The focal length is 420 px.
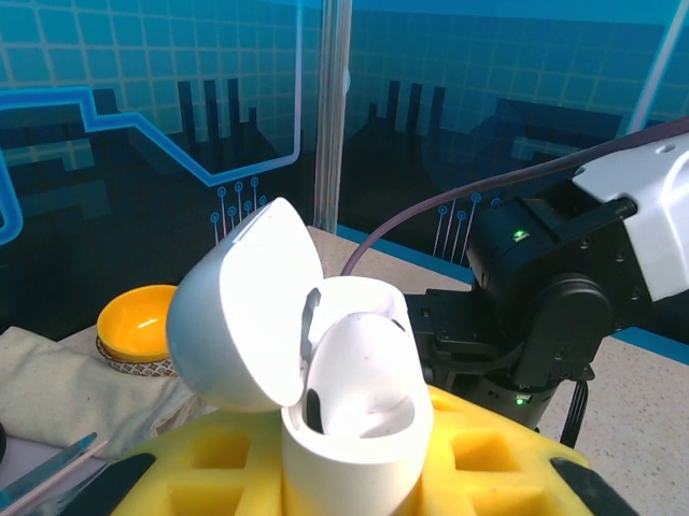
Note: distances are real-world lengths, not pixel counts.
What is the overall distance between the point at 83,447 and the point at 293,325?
16.88 inches

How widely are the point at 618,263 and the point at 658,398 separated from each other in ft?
1.50

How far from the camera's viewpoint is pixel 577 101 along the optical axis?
594 millimetres

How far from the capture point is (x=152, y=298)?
0.49 metres

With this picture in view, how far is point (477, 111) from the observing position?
26.65 inches

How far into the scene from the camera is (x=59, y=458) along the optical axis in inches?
14.75

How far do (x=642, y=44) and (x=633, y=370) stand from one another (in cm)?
42.4

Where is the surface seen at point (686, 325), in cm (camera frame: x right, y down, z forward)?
(50.4, 10.0, 61.1)

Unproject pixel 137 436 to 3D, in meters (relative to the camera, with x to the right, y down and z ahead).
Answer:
(-0.186, 0.161, 0.372)

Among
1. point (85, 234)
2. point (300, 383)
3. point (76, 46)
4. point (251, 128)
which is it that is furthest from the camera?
point (251, 128)

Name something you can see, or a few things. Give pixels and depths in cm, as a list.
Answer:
- open case [360, 430]: 5.6 cm

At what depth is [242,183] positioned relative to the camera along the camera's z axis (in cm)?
71.3

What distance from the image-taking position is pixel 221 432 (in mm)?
66

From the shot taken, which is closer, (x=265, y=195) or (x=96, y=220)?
(x=96, y=220)

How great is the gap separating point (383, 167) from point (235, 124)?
0.29m

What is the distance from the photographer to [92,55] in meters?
0.46

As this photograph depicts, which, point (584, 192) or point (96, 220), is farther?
point (96, 220)

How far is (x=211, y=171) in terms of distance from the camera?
25.58 inches
